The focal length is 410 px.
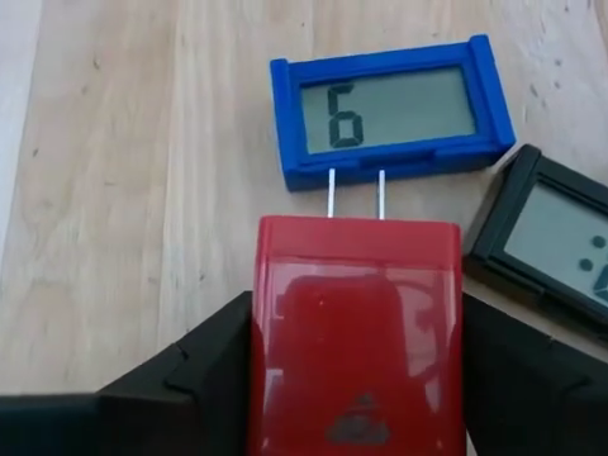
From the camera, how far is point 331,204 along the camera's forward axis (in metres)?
0.11

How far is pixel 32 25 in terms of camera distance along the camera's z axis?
14.0 cm

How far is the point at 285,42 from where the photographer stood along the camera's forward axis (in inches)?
5.28

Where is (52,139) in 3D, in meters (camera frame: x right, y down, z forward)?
(-0.078, -0.027, 0.128)

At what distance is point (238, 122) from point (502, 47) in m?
0.09

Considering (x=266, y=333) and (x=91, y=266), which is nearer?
(x=266, y=333)

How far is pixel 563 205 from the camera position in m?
0.10

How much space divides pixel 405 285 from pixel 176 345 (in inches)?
1.82

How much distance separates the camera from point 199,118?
128mm

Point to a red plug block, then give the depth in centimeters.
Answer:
[357,336], 8.3 centimeters

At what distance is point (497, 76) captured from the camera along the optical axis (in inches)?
4.35

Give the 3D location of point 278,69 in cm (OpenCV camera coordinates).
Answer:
(-0.7, -4.4, 11.4)

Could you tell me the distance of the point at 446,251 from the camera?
0.09 m

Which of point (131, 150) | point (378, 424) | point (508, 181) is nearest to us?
point (378, 424)

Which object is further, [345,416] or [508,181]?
[508,181]

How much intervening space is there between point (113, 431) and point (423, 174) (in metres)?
0.10

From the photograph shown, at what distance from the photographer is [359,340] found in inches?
3.27
